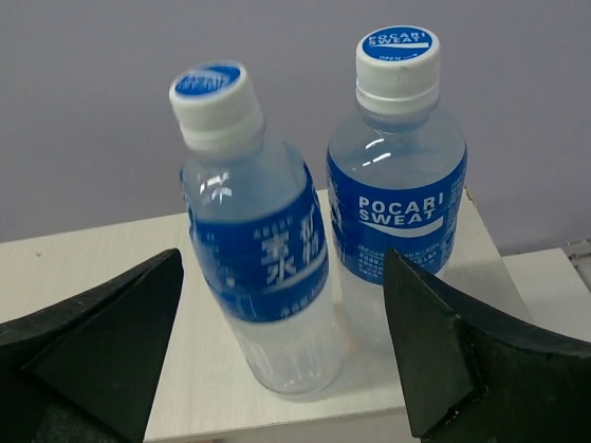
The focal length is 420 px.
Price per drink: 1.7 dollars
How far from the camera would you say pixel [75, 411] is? 8.0 cm.
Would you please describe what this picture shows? Two plastic bottles with blue labels and white caps are on a pale surface against a grey background, with two dark gripper fingers in the foreground.
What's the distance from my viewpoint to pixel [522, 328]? 8.0 cm.
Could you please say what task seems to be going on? Apparently grasping or placing a bottle.
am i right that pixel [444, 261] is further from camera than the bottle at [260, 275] Yep.
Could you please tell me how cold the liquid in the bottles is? I can't tell from the photo.
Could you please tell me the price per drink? 1.7 dollars
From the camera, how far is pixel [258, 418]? 27.1 cm.
